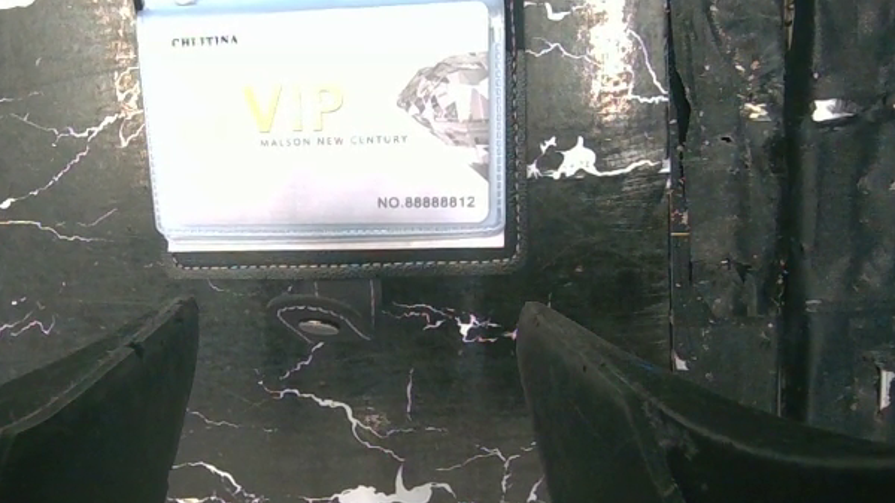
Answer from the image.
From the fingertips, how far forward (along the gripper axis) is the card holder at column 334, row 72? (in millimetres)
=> Roughly 55 mm ahead of the tips.
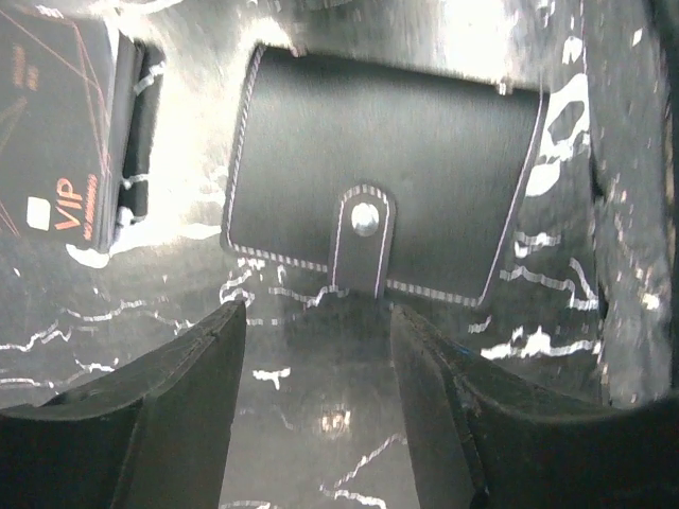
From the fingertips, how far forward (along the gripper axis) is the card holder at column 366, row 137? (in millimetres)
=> Roughly 56 mm ahead of the tips.
